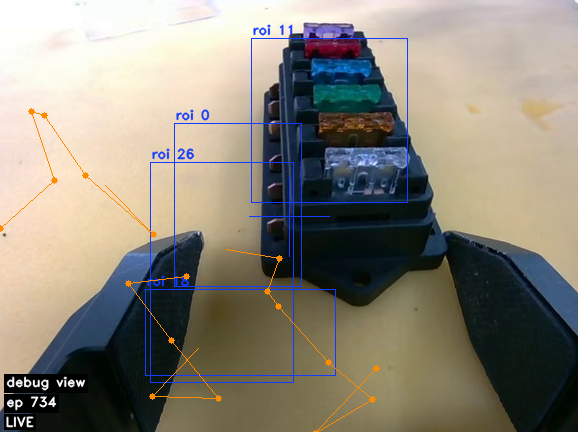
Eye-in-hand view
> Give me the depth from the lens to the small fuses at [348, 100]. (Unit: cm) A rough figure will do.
11 centimetres
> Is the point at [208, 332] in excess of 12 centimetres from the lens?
no
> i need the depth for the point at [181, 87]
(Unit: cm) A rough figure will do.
19 centimetres
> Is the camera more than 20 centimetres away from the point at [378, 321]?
no
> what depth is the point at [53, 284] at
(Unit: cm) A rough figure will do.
11 centimetres
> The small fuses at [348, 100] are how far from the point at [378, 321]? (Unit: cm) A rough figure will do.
7 centimetres
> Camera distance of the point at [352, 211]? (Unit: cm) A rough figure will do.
9 centimetres
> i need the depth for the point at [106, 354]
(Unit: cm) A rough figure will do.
6 centimetres
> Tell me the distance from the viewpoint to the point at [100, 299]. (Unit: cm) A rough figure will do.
6 centimetres
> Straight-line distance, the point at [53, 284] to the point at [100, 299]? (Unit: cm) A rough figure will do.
5 centimetres
